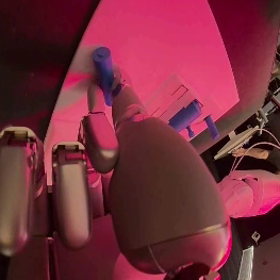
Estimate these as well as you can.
> Checking: how far is the white board at (162, 13) from my camera right now? (Unit: centimetres)
9.4
> What's the camera's distance to the spot at pixel (179, 81)? (Unit: centimetres)
15.8
> Give the depth of the spot at pixel (117, 72) relative to the camera. (Unit: centimetres)
11.4
> In terms of distance to the camera, which is greater: the spot at pixel (213, 43) or the spot at pixel (6, 28)?
spot at pixel (213, 43)
